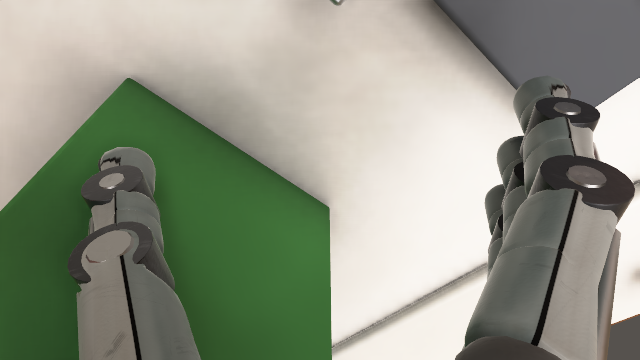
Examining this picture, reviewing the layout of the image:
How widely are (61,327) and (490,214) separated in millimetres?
131

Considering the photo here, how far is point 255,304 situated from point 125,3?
0.444 ft

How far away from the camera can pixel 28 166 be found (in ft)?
0.691

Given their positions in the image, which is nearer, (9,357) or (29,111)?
(9,357)

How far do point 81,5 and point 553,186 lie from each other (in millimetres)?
183

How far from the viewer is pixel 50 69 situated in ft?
0.568

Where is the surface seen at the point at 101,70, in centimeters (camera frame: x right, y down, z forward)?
(-10.3, -5.1, 17.3)

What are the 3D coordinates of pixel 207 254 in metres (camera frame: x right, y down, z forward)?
(-0.044, 0.029, 0.145)

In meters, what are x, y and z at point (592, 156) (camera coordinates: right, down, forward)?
(0.056, -0.005, 0.075)

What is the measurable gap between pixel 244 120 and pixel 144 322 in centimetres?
13.5

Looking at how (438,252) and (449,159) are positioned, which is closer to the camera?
(449,159)

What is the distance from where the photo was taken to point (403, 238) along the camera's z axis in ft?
0.812

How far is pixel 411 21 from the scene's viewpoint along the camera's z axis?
158 mm

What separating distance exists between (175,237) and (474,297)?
0.223 metres

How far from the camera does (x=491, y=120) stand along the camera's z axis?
0.618 feet

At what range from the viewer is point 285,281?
16.5 cm

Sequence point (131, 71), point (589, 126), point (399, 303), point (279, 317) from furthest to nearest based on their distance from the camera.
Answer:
point (399, 303), point (131, 71), point (279, 317), point (589, 126)

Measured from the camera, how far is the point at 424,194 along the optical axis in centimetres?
22.2

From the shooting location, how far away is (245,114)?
188 mm

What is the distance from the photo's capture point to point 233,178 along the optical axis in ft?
0.597

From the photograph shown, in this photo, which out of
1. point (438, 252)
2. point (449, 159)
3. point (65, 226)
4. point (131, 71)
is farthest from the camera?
point (438, 252)

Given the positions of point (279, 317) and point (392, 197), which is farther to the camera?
point (392, 197)

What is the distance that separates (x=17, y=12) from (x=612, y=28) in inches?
9.41
